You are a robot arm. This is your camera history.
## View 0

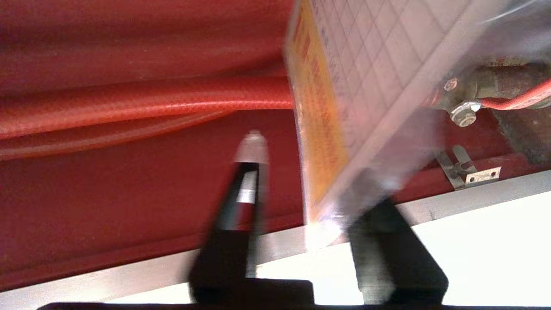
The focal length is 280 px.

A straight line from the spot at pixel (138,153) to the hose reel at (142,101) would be 8.5 centimetres long.
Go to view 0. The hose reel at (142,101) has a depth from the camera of 18.3 centimetres.
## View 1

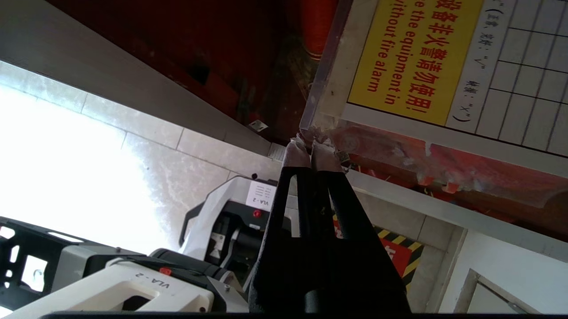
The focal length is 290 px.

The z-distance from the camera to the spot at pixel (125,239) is 137.5 centimetres.
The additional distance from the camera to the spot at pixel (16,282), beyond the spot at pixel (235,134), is 22.6 centimetres.
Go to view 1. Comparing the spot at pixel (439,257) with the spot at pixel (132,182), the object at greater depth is the spot at pixel (132,182).
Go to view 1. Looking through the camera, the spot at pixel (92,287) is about 39.1 centimetres away.
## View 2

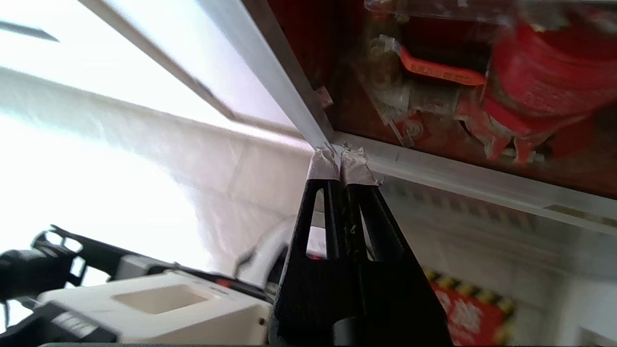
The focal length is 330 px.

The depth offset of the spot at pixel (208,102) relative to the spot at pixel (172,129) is -54.7 centimetres.
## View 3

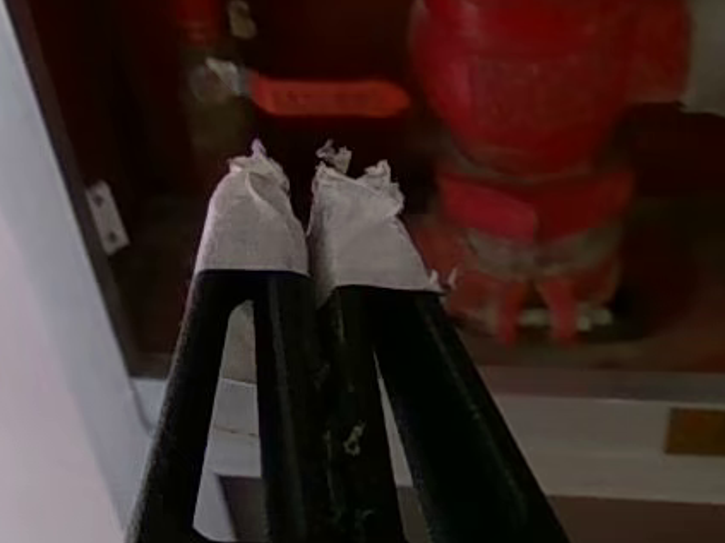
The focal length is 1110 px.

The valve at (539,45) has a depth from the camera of 46.5 centimetres.
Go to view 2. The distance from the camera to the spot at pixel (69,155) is 197.8 centimetres.
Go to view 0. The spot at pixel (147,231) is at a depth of 22.6 centimetres.
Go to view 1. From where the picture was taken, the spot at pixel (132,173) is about 137.5 centimetres away.
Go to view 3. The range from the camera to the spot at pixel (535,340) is 57.7 centimetres.
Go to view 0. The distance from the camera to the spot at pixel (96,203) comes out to 22.9 centimetres.
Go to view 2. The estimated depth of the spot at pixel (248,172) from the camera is 157.2 centimetres.
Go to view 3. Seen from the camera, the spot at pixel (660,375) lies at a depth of 55.4 centimetres.
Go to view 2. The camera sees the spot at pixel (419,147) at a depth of 42.6 centimetres.
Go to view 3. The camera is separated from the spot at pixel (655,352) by 57.0 centimetres.
